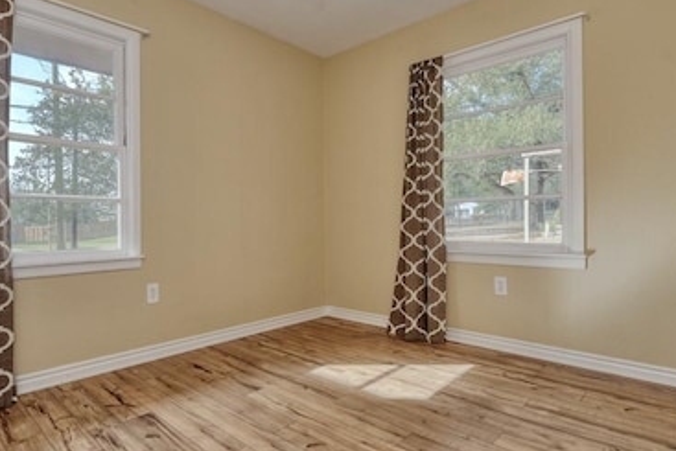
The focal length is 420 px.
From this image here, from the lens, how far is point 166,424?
5.96 feet

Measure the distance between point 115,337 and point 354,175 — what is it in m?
2.31

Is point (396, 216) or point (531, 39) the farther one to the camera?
point (396, 216)

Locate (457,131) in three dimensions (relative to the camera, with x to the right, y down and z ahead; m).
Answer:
(0.85, -0.69, 3.26)

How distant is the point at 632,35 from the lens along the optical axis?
2596mm

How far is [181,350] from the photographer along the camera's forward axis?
2.79m

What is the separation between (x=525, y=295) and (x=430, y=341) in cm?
71

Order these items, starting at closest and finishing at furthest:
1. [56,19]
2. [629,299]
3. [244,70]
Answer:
[56,19]
[629,299]
[244,70]

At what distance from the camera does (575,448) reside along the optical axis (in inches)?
71.0

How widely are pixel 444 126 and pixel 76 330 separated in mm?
2842

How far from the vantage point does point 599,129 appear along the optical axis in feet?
8.86

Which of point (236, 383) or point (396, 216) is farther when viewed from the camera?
point (396, 216)

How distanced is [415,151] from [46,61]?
2.48 metres

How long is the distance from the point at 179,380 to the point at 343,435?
1.07 meters

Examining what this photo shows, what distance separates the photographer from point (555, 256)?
283 cm

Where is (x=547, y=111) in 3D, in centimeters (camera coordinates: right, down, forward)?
(132, -73, 291)

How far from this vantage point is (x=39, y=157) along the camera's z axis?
217 centimetres

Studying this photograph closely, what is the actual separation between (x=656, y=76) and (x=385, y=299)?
87.5 inches

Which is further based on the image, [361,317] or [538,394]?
[361,317]

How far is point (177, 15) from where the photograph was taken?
2793mm

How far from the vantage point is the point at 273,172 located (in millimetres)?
3511

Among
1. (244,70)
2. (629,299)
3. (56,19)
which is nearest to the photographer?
(56,19)

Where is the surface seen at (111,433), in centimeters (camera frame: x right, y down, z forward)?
(-99, 90, 171)
